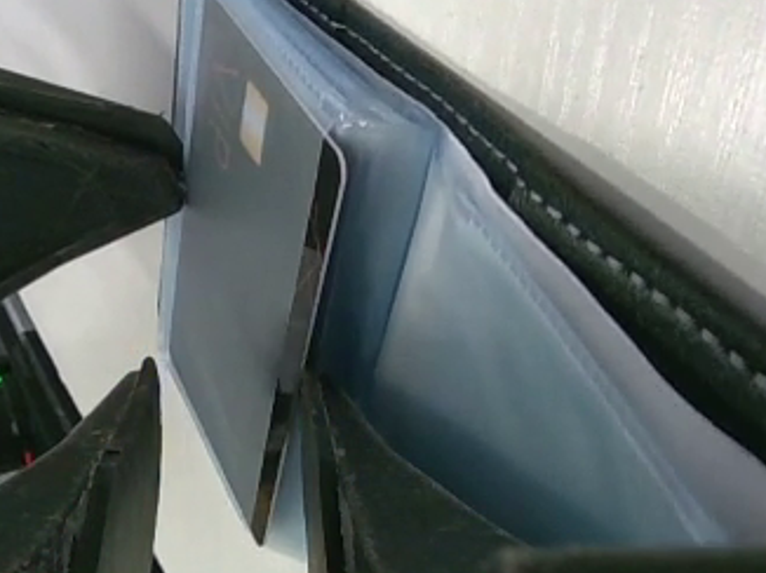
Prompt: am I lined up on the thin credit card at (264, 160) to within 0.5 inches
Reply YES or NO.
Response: NO

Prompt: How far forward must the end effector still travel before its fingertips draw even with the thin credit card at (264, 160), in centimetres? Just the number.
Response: 2.1

